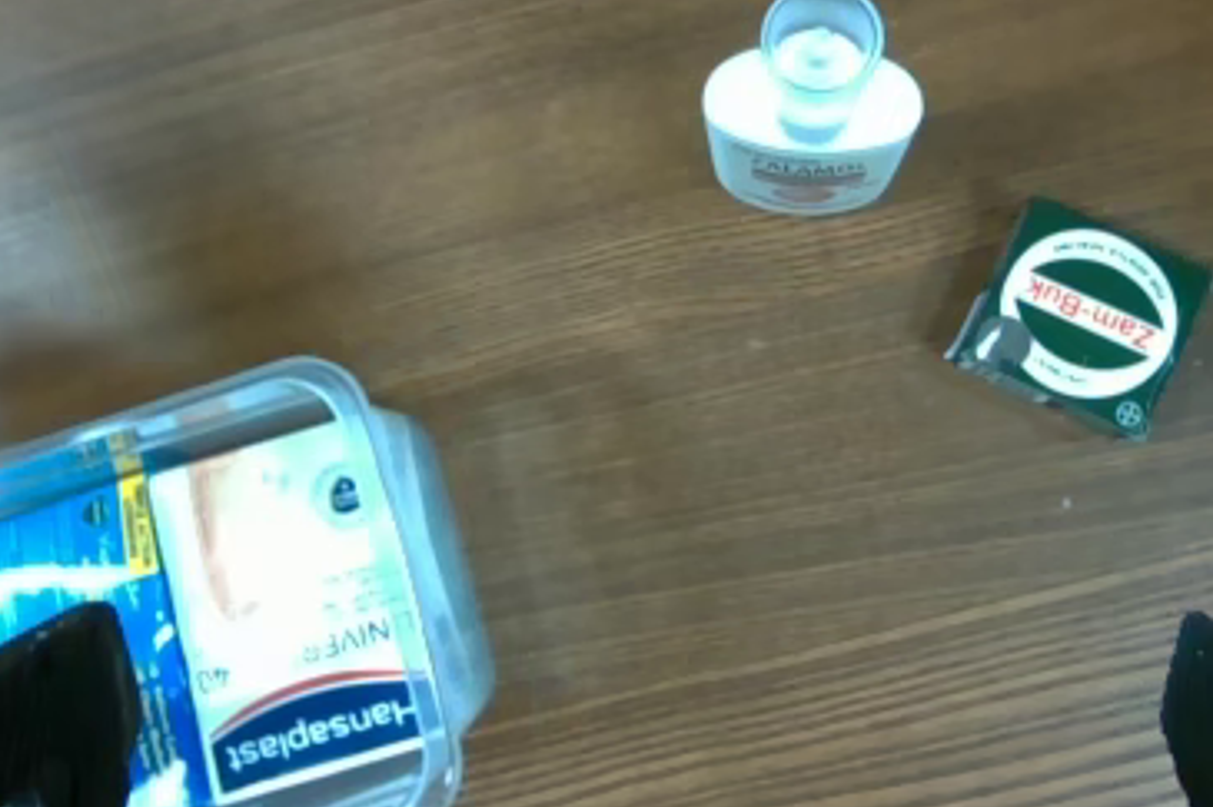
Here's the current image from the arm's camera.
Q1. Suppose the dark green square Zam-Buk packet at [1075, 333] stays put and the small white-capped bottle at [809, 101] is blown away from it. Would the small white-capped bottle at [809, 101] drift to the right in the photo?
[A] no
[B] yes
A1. A

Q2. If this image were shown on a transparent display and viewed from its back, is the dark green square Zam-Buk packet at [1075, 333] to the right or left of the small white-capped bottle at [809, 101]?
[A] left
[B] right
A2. A

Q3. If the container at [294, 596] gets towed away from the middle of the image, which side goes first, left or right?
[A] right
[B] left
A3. B

